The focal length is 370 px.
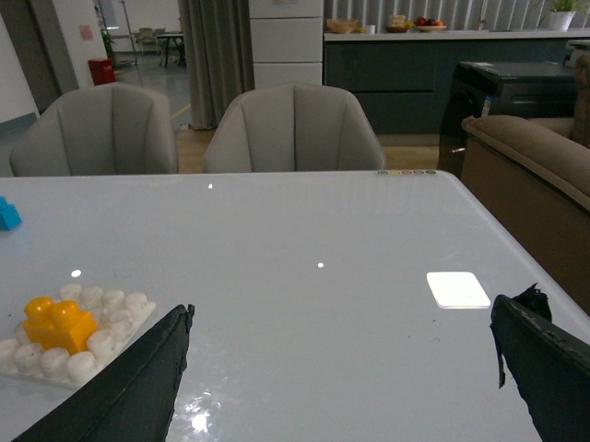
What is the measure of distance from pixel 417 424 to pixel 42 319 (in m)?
0.38

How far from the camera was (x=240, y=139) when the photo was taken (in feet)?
3.08

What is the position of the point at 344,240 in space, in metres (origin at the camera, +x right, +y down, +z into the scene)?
(0.083, 0.026, 0.621)

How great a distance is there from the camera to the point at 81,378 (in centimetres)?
35.6

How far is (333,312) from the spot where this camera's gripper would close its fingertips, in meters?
0.39

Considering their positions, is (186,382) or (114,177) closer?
(186,382)

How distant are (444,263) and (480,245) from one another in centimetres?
9.2

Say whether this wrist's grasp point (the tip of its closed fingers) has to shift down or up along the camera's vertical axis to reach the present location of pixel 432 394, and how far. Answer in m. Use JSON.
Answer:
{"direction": "down", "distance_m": 0.150}

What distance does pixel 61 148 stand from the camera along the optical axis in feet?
3.31

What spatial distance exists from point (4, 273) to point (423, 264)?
0.64m

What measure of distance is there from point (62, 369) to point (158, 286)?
6.58 inches

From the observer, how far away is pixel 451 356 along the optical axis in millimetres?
411

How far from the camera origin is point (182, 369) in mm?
94

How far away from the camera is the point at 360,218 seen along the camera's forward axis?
68.6 cm

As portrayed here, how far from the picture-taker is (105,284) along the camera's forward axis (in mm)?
529

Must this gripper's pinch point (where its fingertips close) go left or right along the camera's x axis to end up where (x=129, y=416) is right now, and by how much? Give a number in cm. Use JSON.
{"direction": "left", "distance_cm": 4.0}

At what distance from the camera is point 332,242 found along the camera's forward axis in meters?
0.62

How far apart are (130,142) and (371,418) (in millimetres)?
908

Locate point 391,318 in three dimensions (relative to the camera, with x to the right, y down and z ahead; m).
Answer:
(0.122, 0.118, 0.465)

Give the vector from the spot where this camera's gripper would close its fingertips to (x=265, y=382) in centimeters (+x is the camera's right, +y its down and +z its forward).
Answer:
(-4.0, 14.4, 28.7)

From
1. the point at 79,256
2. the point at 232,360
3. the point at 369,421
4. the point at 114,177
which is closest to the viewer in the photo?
the point at 369,421

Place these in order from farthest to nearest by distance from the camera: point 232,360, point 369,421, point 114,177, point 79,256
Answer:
point 114,177 > point 79,256 > point 232,360 > point 369,421

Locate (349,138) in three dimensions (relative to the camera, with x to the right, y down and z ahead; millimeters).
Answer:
(140, -224, 942)

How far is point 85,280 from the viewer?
539 millimetres

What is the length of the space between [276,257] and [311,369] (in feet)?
0.72

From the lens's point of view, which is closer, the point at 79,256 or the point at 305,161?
the point at 79,256
